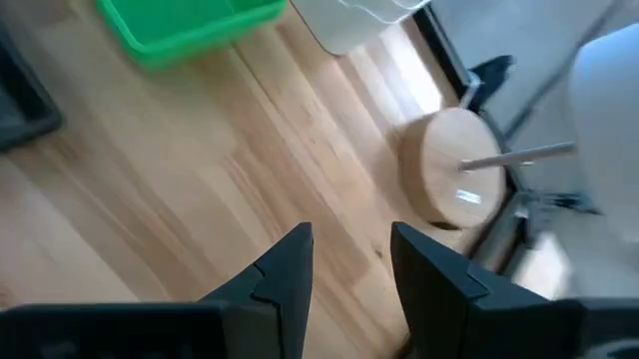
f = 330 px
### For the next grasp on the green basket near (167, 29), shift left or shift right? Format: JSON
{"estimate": "left"}

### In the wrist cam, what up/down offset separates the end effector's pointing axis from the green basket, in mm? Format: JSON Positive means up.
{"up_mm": 78}

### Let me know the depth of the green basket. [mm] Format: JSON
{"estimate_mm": 253}

